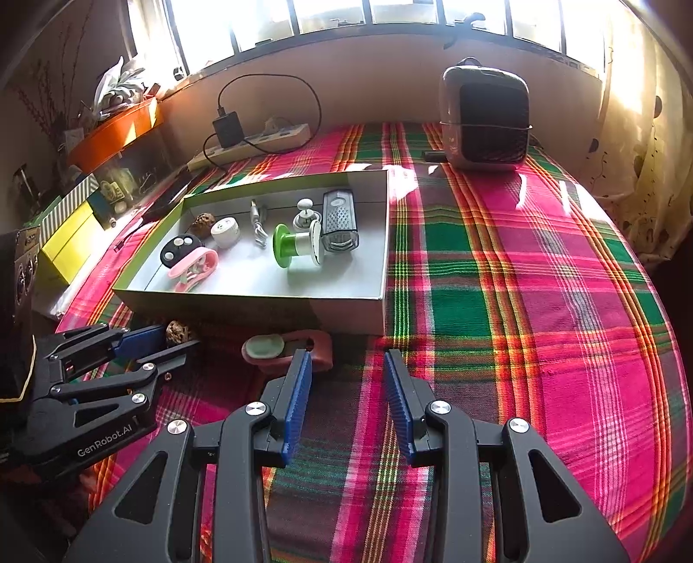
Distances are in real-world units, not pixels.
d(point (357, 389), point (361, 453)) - 4 centimetres
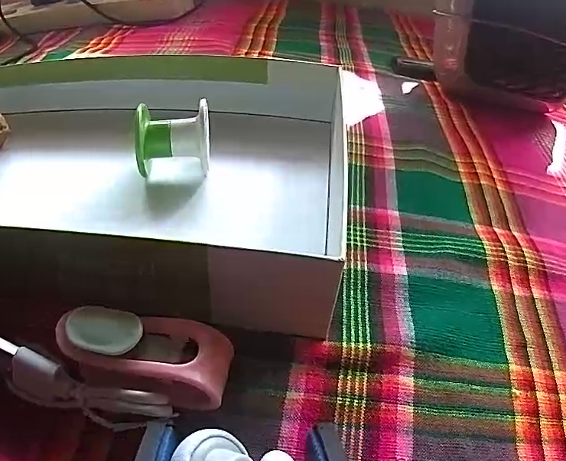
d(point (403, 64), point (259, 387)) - 29 centimetres
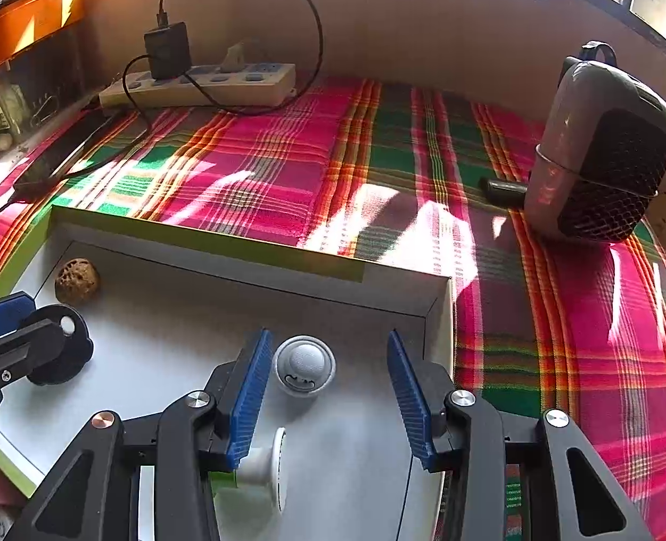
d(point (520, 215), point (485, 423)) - 20 centimetres
